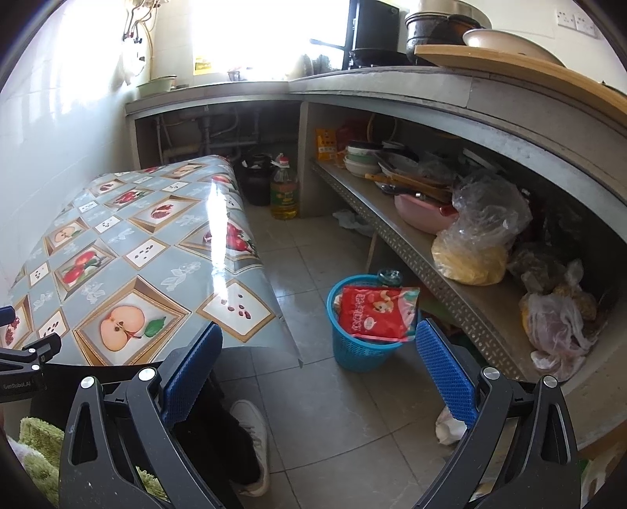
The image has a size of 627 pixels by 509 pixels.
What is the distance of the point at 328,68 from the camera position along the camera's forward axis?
1.238 metres

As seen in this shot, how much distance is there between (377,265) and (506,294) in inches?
18.14

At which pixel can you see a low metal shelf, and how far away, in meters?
(451, 290), 0.457 meters

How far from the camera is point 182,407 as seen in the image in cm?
6.4

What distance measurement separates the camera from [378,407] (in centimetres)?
56.8

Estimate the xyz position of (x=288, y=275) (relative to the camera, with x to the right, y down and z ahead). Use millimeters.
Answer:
(-131, 71, 975)

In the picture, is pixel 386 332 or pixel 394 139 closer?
pixel 386 332

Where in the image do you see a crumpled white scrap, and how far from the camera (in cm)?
(448, 426), 45.2 cm

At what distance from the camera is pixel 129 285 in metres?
0.244

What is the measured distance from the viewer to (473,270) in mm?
451

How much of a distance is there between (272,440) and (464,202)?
2.296 feet

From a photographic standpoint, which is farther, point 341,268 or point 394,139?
point 394,139

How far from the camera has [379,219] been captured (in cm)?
68.6

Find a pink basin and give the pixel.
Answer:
(421,216)

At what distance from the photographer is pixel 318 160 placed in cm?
109.6

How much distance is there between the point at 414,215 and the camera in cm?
60.1

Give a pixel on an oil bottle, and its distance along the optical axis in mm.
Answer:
[284,191], 1234 mm

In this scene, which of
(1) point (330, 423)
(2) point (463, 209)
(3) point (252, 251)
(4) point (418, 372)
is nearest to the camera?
(3) point (252, 251)

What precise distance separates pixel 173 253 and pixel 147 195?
1.049ft

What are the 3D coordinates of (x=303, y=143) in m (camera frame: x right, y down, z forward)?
(-0.085, -0.567, 1.109)

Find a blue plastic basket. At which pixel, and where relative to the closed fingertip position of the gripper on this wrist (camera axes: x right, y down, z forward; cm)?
(354,352), offset (8.4, 20.1, 43.8)

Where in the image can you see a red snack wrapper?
(376, 314)

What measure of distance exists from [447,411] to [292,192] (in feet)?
3.898
